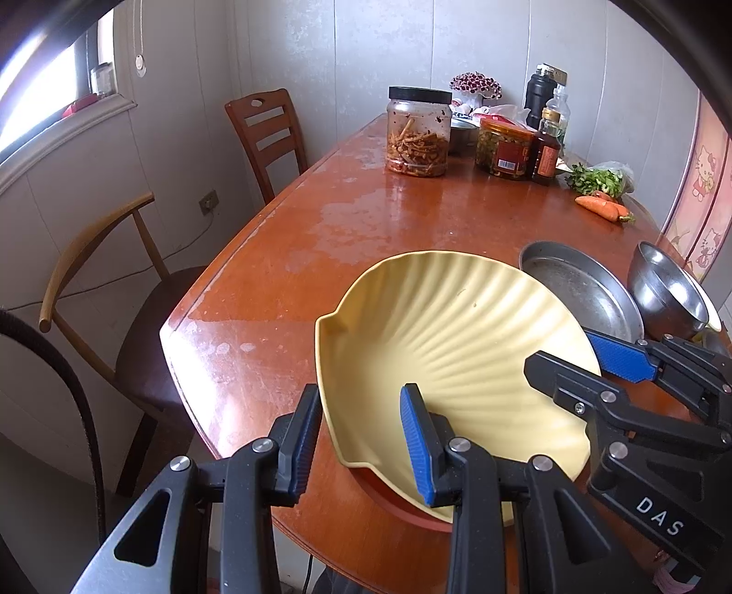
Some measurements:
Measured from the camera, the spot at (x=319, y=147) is 1117 millimeters away.
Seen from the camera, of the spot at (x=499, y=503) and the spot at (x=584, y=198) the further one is the spot at (x=584, y=198).
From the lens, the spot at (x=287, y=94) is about 904 millimeters away.
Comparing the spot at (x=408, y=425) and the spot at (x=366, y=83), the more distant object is the spot at (x=366, y=83).
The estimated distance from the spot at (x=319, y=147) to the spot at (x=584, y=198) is 1140 millimeters.
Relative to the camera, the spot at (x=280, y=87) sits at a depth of 891 millimeters.
